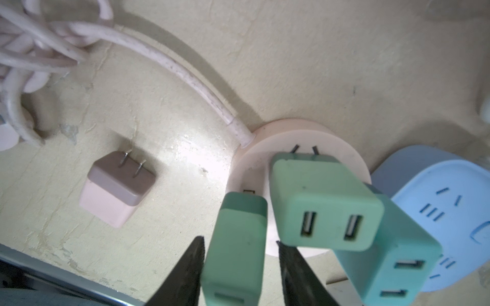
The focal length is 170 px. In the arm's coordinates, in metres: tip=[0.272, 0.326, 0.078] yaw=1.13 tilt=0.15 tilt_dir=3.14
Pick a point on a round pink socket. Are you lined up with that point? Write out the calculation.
Round pink socket: pixel (258, 164)
Going straight down, the gripper lands at: (240, 249)
Error right in the picture ~ 0.010 m
Error up in the picture ~ 0.036 m
Picture right, in the arm's axes = (cos(yaw), sin(yaw)) = (cos(1.13), sin(1.13)) = (0.427, 0.904)
Picture up, in the arm's axes = (-sin(yaw), cos(yaw)) = (-0.904, 0.427)
Move = error right * picture right + error up * picture up = 0.010 * (0.427, 0.904) + 0.036 * (-0.904, 0.427) = (-0.028, 0.024) m
Goal = tip + move = (0.272, 0.326) + (-0.028, 0.024) = (0.244, 0.350) m
Distance to move = sqrt((-0.028)**2 + 0.024**2) = 0.037 m
Lined up (within 0.02 m)? 0.037 >= 0.02, so no
